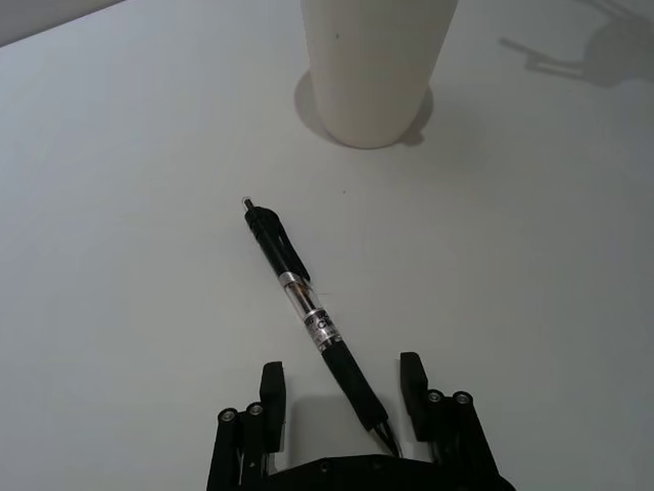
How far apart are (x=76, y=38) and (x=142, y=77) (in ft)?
0.223

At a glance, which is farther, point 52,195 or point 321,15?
point 52,195

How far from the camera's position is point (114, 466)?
0.163 meters

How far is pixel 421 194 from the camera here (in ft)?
0.777

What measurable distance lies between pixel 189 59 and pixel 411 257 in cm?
20.6

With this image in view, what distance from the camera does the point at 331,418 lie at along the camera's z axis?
17.9cm

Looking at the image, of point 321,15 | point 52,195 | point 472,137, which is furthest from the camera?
point 472,137

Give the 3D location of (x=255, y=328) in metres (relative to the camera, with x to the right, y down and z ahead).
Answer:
(-0.035, 0.043, 0.195)

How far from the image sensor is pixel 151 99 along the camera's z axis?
0.854 ft

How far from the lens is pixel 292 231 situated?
22.0cm

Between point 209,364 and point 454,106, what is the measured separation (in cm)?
22.0

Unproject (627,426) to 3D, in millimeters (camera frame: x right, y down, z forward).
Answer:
(141, 88, 187)

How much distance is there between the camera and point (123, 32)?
0.292 meters

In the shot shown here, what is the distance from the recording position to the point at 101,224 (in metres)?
0.215

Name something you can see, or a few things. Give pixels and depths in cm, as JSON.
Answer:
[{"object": "black pen", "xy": [308, 312], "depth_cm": 19.5}, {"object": "pen holder", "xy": [377, 61], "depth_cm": 18.7}]

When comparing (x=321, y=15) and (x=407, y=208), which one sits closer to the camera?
(x=321, y=15)

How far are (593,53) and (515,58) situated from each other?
0.219 ft

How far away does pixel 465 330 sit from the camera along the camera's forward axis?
202 millimetres
